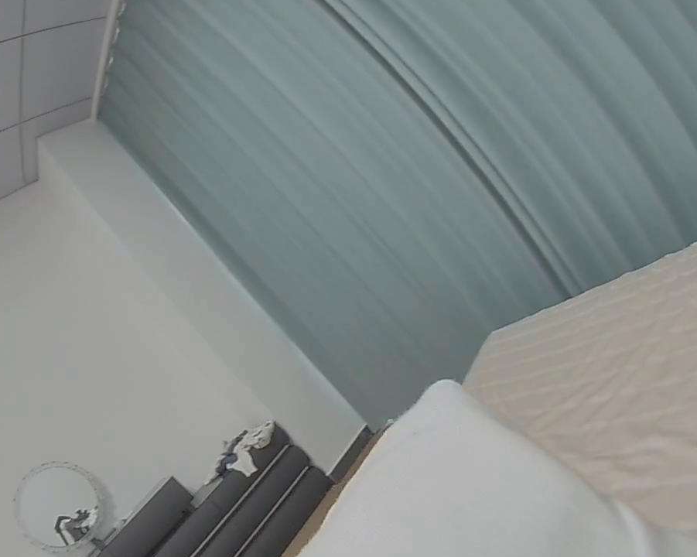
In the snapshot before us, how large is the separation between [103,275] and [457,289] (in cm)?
218.7

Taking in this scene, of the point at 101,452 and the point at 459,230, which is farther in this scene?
the point at 101,452

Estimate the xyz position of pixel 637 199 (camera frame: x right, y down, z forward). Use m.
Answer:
(0.938, -0.295, 1.170)

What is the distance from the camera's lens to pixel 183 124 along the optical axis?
212.2 cm

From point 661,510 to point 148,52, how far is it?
2.692 meters

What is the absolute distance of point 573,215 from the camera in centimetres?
131.4

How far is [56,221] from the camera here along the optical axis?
7.846 ft

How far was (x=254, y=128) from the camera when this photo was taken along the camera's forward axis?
1893 millimetres

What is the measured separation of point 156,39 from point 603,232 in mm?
2273

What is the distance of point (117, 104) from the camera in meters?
2.332

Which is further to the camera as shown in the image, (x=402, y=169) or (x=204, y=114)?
(x=204, y=114)

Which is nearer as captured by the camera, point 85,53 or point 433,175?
point 433,175

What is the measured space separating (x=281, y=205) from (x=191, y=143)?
66.7cm

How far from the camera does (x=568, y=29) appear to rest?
1.072 meters

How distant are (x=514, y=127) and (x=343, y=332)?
1377 millimetres

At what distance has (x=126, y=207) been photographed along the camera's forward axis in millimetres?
2311

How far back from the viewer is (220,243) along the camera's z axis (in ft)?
7.947

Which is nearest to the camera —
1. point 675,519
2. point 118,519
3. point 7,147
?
point 675,519

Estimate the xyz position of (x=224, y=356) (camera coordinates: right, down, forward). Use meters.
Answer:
(-0.718, 0.433, 2.225)

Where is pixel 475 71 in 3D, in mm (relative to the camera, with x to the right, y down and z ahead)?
(418, -704, 1285)

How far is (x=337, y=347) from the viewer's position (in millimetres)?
2328

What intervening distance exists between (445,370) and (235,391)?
1247 mm

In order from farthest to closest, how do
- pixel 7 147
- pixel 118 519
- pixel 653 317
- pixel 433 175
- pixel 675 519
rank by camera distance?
pixel 7 147 → pixel 118 519 → pixel 433 175 → pixel 653 317 → pixel 675 519
